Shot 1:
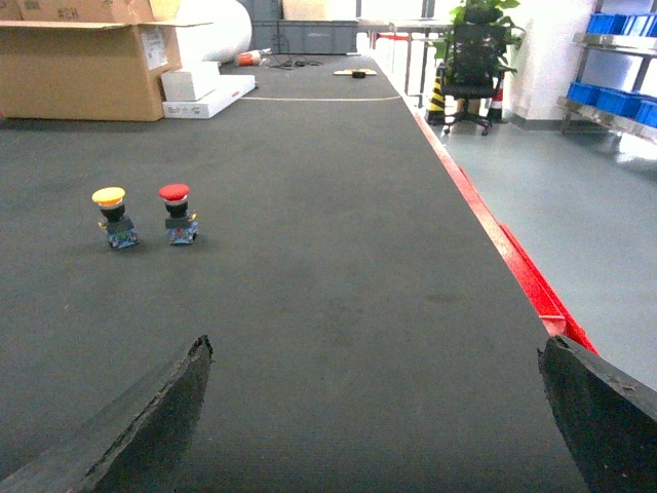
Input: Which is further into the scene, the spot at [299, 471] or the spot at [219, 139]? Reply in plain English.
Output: Farther: the spot at [219, 139]
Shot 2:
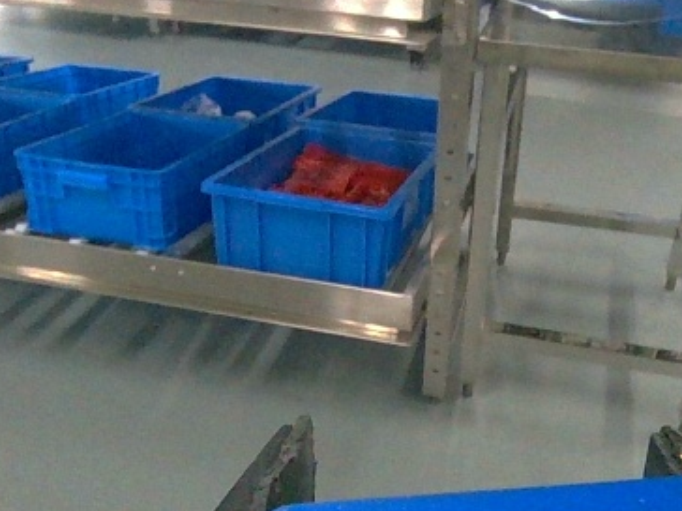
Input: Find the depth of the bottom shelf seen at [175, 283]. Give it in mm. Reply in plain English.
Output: It's 1455 millimeters away.
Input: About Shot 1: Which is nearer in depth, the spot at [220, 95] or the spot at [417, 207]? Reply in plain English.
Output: It looks like the spot at [417, 207] is nearer.
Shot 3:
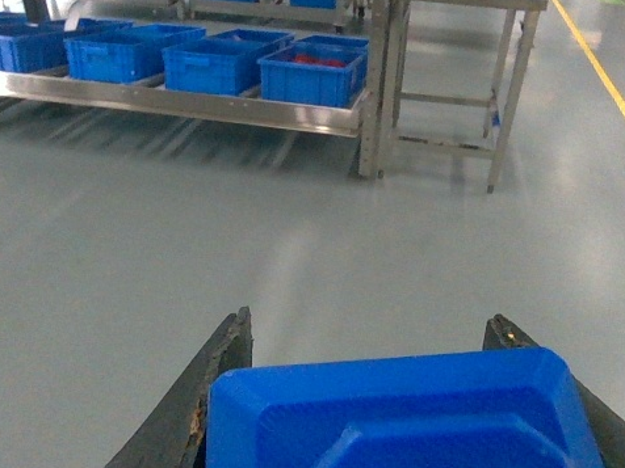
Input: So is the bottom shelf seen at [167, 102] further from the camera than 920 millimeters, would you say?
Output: yes
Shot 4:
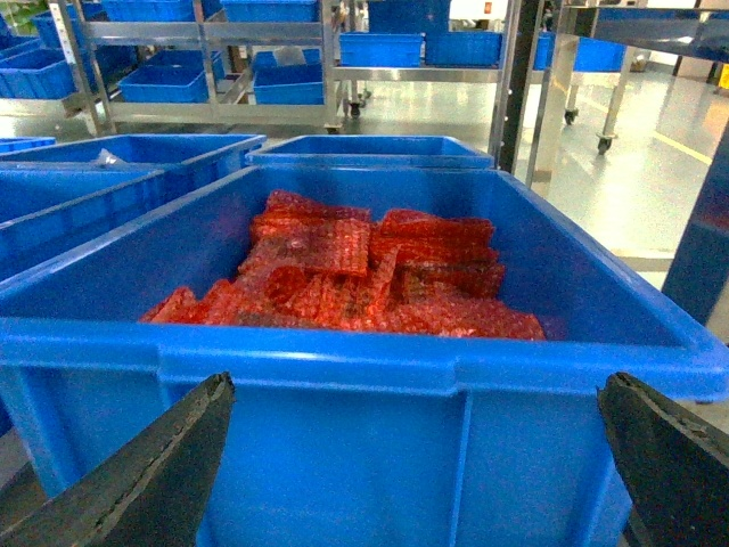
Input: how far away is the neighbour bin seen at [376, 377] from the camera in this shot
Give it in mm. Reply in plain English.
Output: It's 182 millimeters away.
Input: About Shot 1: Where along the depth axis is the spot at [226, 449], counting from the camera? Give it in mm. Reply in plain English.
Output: 321 millimeters, roughly.
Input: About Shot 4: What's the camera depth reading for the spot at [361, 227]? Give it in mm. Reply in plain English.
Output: That's 552 millimeters.
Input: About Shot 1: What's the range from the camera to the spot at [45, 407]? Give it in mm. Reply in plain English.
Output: 346 millimeters or so.
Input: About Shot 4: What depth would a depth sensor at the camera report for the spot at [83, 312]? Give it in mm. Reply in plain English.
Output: 281 millimeters.
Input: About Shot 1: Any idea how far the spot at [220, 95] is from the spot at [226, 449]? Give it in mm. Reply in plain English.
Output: Approximately 1217 millimeters.
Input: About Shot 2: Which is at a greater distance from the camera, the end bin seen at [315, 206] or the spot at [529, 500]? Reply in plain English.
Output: It would be the end bin seen at [315, 206].
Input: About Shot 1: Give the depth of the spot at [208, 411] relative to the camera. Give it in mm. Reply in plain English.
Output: About 345 millimeters from the camera.
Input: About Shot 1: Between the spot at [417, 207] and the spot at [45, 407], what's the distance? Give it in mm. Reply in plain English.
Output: Around 559 millimeters.
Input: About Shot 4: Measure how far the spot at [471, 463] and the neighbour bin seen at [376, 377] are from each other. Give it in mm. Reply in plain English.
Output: About 72 millimeters apart.
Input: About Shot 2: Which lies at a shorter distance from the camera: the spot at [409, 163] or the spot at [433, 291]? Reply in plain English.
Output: Closer: the spot at [433, 291]
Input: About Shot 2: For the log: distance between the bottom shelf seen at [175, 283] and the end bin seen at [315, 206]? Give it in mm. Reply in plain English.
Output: ~331 millimeters
